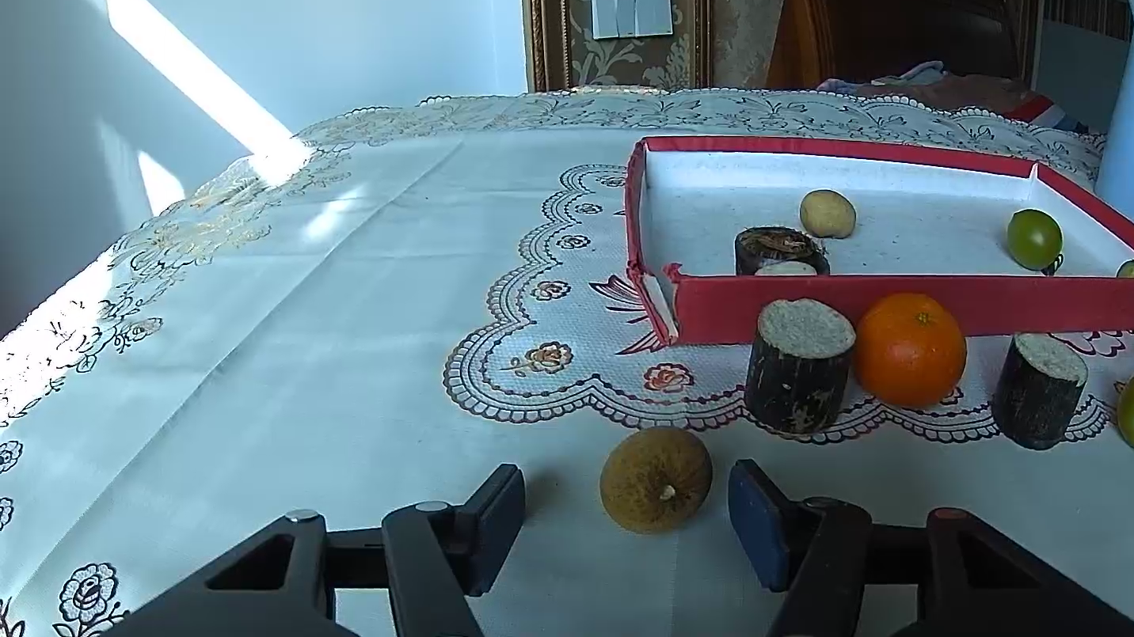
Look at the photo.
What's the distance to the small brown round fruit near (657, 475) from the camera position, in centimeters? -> 14.5 centimeters
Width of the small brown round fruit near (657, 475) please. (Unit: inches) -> 1.1 inches
